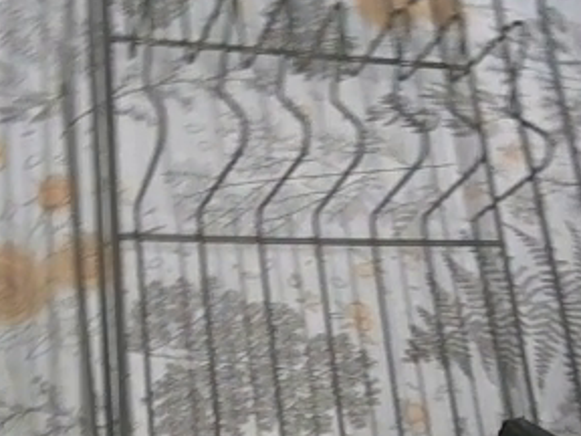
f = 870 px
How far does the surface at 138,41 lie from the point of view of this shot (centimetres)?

Roughly 47.3 cm.

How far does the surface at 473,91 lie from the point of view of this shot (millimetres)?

Roughly 542 mm.

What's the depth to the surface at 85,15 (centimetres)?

Roughly 47.8 cm.

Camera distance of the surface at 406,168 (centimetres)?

Roughly 50.3 cm.

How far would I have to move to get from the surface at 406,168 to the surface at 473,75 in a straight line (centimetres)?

Roughly 8.5 cm.

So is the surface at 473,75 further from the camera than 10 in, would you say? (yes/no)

Yes.

